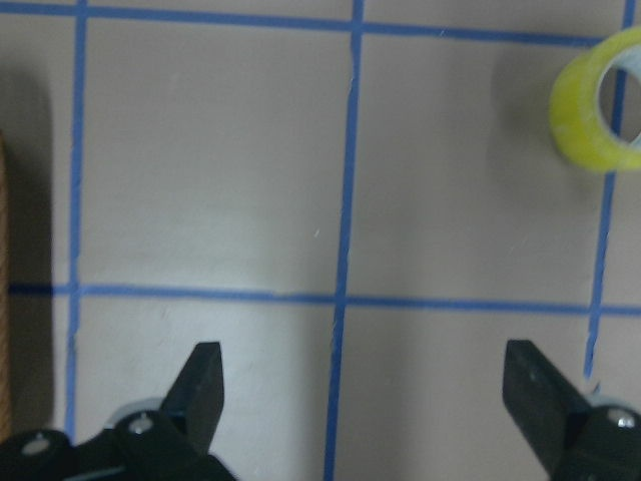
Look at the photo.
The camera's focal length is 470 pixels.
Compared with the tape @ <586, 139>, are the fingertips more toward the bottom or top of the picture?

Bottom

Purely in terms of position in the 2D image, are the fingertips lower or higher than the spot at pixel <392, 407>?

Higher

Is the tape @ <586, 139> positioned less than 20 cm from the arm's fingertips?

No

